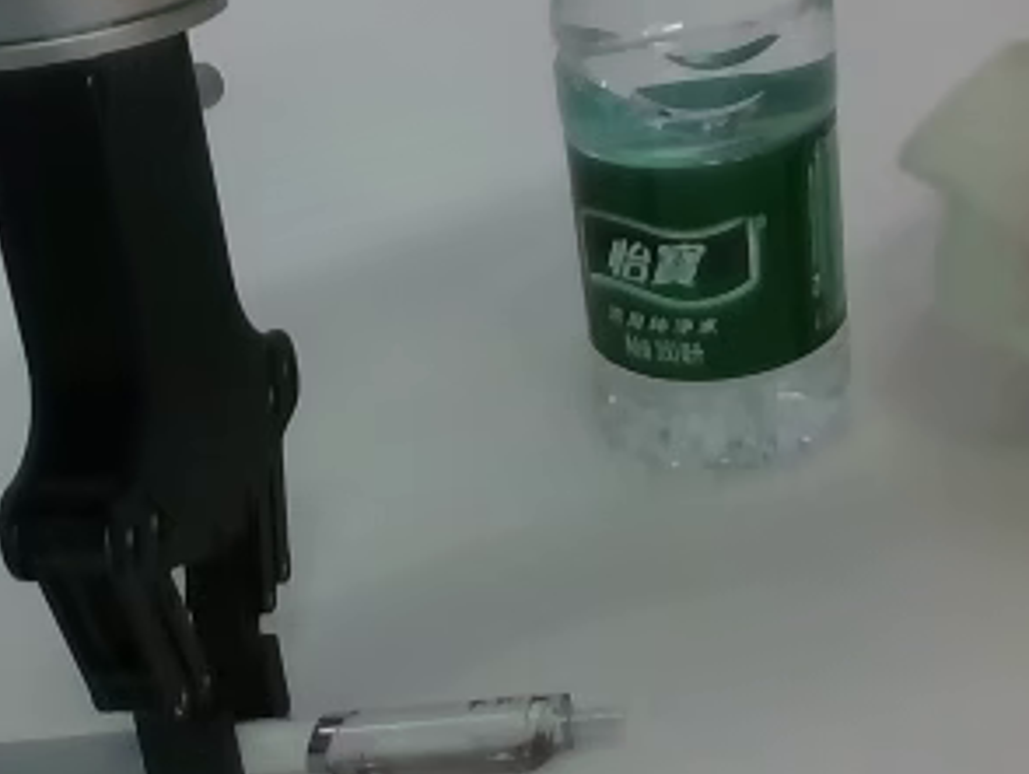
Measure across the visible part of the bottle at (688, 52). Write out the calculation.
True size ≈ 5.8 cm
Opposite edges: (556, 58), (835, 47)
Size in pixels = √((835 − 556)² + (58 − 47)²) = 279 px
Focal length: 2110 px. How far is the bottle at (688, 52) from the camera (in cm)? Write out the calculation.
Depth = focal length × true size / size in pixels = 2110 × 5.8 / 279 = 43.9 cm
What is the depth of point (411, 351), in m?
0.572
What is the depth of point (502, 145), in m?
0.672
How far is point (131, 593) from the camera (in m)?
0.379
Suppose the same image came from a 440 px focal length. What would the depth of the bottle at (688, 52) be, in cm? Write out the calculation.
Depth = focal length × true size / size in pixels = 440 × 5.8 / 279 = 9.1 cm
